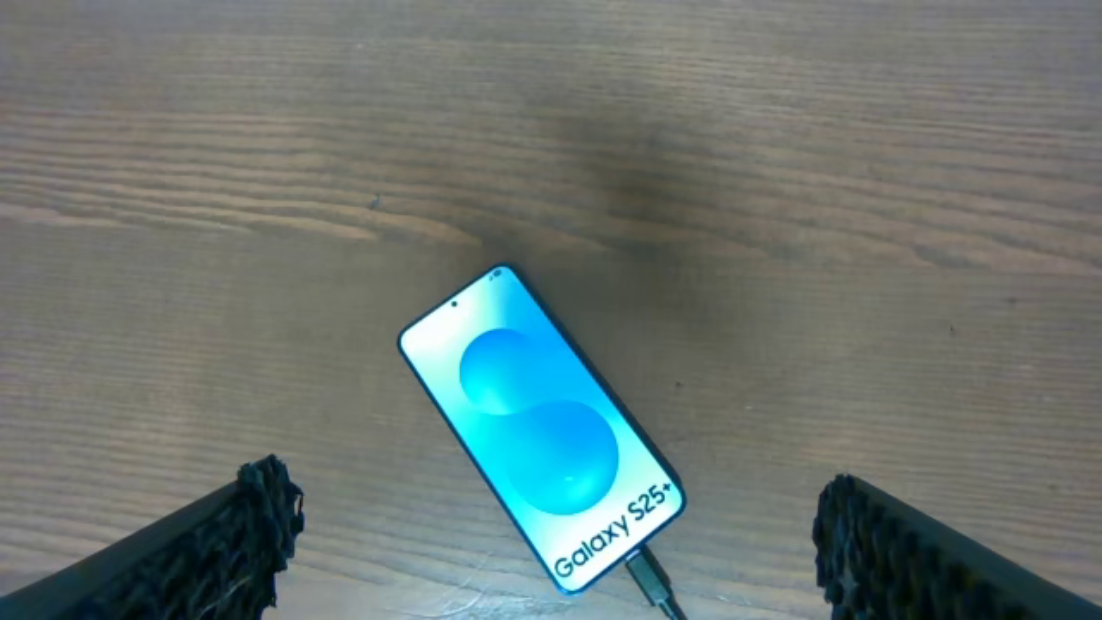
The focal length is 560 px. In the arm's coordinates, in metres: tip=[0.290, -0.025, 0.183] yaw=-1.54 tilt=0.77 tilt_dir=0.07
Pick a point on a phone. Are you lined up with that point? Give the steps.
Phone: pixel (572, 465)
Going straight down, the gripper lands at: (564, 498)
Error right in the picture ≈ 0.003 m
Error up in the picture ≈ 0.016 m
Picture right, in the arm's axes = (cos(yaw), sin(yaw)) = (cos(-1.54), sin(-1.54)) = (0.031, -1.000)
Picture up, in the arm's axes = (-sin(yaw), cos(yaw)) = (1.000, 0.031)
Move = error right · picture right + error up · picture up = 0.003 · (0.031, -1.000) + 0.016 · (1.000, 0.031) = (0.016, -0.003) m
New position = tip + move = (0.290, -0.025) + (0.016, -0.003) = (0.306, -0.028) m
Length of the move = √(0.016² + (-0.003)²) = 0.016 m
Lined up (within 0.02 m)? 0.016 < 0.02, so yes
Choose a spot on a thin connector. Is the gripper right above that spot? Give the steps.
Thin connector: pixel (644, 567)
Going straight down, the gripper lands at: (564, 498)
Error right in the picture ≈ 0.038 m
Error up in the picture ≈ -0.030 m
Picture right, in the arm's axes = (cos(yaw), sin(yaw)) = (cos(-1.54), sin(-1.54)) = (0.031, -1.000)
Picture up, in the arm's axes = (-sin(yaw), cos(yaw)) = (1.000, 0.031)
Move = error right · picture right + error up · picture up = 0.038 · (0.031, -1.000) + (-0.030) · (1.000, 0.031) = (-0.029, -0.039) m
New position = tip + move = (0.290, -0.025) + (-0.029, -0.039) = (0.261, -0.064) m
Length of the move = √((-0.029)² + (-0.039)²) = 0.049 m
Lined up (within 0.02 m)? 0.049 ≥ 0.02, so no
